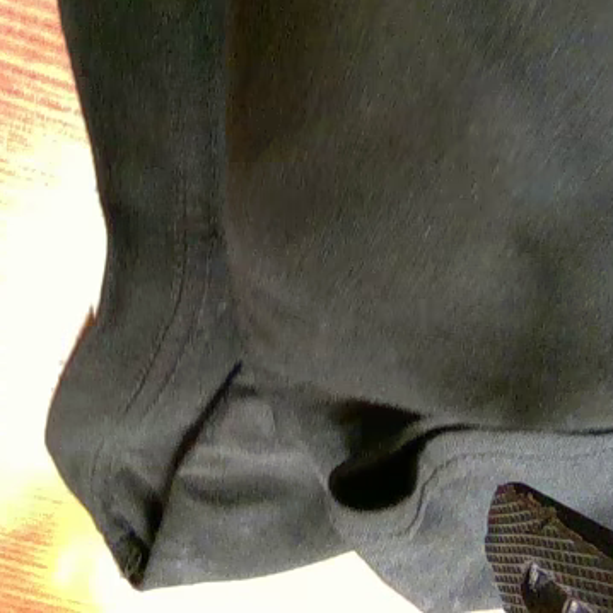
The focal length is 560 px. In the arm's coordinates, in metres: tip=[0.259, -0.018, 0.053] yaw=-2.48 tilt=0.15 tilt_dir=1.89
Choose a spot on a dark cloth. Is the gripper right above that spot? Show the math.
Dark cloth: pixel (436, 188)
Going straight down, the gripper lands at: (236, 313)
Error right in the image ≈ 0.042 m
Error up in the image ≈ 0.037 m
Image right, in the arm's axes = (cos(yaw), sin(yaw)) = (cos(-2.48), sin(-2.48)) = (-0.789, -0.614)
Image up, in the arm's axes = (-sin(yaw), cos(yaw)) = (0.614, -0.789)
Move = error right × image right + error up × image up = 0.042 × (-0.789, -0.614) + 0.037 × (0.614, -0.789) = (-0.010, -0.055) m
Target = tip + move = (0.259, -0.018) + (-0.010, -0.055) = (0.249, -0.073) m
Distance to move = √((-0.010)² + (-0.055)²) = 0.056 m
Lined up (within 0.02 m)? 0.056 ≥ 0.02, so no
